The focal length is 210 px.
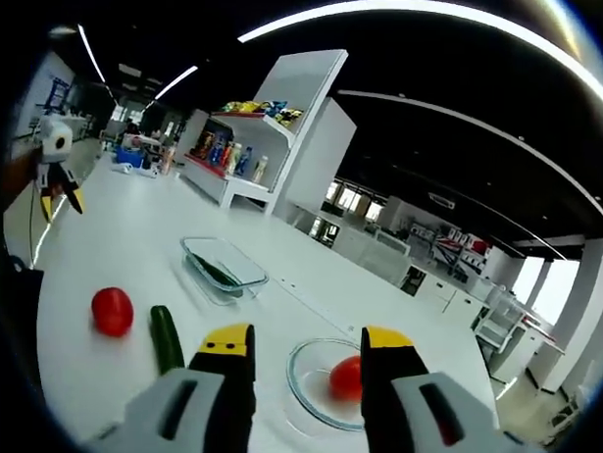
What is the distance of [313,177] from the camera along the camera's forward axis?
343.8cm

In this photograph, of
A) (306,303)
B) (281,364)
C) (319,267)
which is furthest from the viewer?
(319,267)

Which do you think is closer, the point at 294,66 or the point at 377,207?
the point at 294,66

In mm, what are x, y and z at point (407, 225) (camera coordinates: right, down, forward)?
(3105, -48, 5509)

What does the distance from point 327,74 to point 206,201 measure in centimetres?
114.9

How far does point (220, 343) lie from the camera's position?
83mm

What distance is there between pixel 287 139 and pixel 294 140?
2.20 inches

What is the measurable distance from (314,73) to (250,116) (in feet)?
2.07

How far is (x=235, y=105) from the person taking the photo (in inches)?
51.01

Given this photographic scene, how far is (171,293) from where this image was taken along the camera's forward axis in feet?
1.08

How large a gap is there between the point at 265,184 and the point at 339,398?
1.27 m

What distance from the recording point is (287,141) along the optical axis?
1223mm

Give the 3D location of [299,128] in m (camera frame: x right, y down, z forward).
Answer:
(-0.018, -0.630, 1.229)

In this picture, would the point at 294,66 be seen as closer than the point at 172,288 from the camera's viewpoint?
No

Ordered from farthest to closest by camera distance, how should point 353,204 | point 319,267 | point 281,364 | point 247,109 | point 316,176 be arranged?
point 353,204, point 316,176, point 247,109, point 319,267, point 281,364

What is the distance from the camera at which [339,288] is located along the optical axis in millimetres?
703

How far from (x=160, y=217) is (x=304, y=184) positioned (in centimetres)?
288.8

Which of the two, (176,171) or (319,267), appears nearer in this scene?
(319,267)

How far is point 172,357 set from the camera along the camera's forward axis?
17.6cm

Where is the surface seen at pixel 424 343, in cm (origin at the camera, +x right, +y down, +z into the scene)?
(39.6, 38.6, 50.8)

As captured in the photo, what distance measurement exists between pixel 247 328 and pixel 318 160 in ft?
11.30

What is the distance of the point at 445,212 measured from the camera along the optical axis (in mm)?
4899

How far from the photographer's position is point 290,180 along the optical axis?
310.8 centimetres
